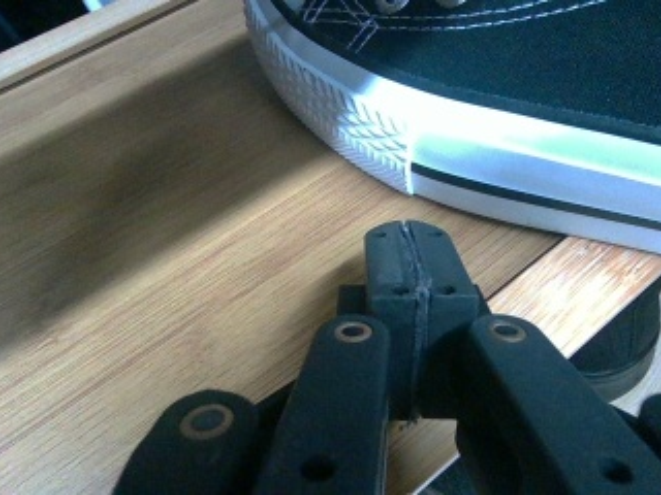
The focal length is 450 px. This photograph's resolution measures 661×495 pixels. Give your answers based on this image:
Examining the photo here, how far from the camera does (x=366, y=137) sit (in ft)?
0.397

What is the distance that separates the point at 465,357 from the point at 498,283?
0.046 meters

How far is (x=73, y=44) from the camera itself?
7.51 inches

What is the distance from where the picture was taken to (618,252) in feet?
0.354

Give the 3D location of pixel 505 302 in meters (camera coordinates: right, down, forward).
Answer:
(0.043, 0.013, 0.107)

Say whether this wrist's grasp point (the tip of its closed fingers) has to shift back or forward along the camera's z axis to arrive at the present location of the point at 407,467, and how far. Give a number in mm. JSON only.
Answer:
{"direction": "back", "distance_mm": 25}

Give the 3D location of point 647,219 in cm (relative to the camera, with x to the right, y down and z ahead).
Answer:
(7.3, -0.6, 9.7)

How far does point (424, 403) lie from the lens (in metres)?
0.079

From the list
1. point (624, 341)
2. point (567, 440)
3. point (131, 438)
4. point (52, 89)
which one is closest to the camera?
point (567, 440)

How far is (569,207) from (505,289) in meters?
0.025

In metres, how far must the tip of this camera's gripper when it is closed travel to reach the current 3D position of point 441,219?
0.024

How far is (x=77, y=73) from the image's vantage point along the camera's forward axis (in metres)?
0.186

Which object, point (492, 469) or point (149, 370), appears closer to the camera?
point (492, 469)

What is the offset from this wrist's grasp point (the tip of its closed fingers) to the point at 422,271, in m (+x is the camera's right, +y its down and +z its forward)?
(-0.001, -0.003, -0.030)

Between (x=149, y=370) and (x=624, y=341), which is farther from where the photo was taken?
(x=624, y=341)

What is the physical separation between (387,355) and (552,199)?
2.59 inches

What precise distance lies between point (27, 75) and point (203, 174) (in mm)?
101

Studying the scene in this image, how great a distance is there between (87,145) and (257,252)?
0.082m

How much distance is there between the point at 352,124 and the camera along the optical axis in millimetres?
122

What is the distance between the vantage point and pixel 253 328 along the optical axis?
0.114m

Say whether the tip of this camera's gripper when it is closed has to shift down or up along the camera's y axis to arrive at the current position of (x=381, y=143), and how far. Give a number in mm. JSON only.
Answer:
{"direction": "up", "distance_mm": 35}

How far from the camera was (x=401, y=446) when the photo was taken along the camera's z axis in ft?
0.281

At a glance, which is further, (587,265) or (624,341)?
(624,341)

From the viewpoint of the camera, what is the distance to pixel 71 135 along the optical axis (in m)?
0.166

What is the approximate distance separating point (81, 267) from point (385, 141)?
0.307ft

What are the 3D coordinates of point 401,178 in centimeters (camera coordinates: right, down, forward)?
(2.0, -1.9, 12.3)

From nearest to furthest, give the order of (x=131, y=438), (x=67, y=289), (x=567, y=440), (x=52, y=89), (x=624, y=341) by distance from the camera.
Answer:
1. (x=567, y=440)
2. (x=131, y=438)
3. (x=67, y=289)
4. (x=52, y=89)
5. (x=624, y=341)
